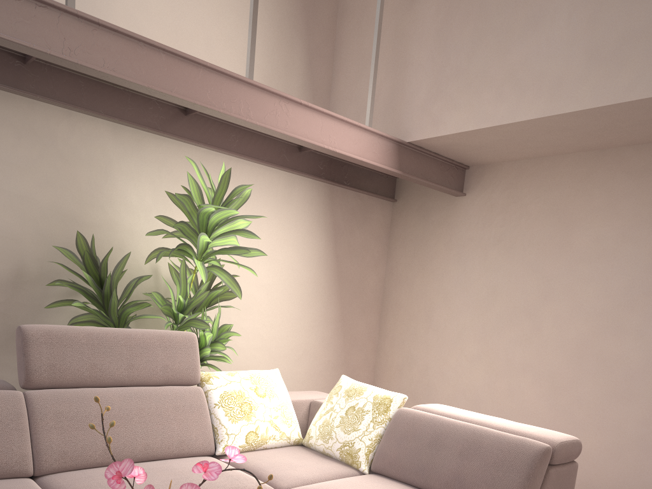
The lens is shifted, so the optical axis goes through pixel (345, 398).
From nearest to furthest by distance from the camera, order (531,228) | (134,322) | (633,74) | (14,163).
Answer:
(633,74)
(14,163)
(134,322)
(531,228)

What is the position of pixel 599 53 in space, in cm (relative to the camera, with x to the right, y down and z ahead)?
(125, -170, 284)

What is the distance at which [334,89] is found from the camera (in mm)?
4255

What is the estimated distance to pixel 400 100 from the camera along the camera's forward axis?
12.4 feet

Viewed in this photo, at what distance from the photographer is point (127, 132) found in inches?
129

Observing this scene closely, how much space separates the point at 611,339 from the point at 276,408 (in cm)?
209

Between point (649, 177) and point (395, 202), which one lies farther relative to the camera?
point (395, 202)

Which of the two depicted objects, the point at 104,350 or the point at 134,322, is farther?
the point at 134,322

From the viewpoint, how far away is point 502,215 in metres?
4.04

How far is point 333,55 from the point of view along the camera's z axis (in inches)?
167

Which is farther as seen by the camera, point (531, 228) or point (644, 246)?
point (531, 228)

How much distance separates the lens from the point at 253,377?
9.75 ft

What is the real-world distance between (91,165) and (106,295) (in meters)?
0.81

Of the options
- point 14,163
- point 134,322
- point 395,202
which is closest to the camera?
point 14,163

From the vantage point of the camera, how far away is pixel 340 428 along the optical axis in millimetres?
2857

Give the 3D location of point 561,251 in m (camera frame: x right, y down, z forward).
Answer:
(1.40, -0.95, 3.73)

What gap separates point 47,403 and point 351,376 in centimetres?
282

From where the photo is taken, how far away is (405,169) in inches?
151

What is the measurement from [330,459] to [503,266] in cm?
208

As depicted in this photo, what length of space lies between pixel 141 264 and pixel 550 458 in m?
2.58

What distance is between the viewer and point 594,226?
11.7 feet

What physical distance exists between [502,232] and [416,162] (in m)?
0.76

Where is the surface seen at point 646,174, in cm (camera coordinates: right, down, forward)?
(174, -130, 334)
